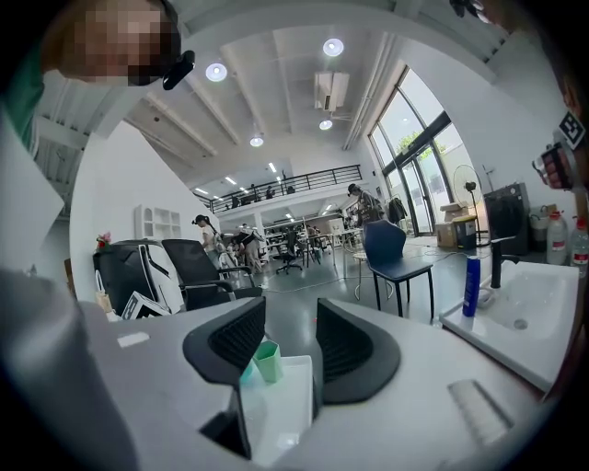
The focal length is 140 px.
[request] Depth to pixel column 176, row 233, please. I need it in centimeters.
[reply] 244.9 centimeters.
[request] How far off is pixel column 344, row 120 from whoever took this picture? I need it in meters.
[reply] It's about 4.732 meters away.
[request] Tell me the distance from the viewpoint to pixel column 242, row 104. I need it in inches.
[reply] Maybe 150.0 inches.
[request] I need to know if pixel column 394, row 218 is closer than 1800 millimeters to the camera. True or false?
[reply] false
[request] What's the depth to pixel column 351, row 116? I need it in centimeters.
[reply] About 415.1 centimeters from the camera.
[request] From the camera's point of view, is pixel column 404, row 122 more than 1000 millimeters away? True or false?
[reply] true
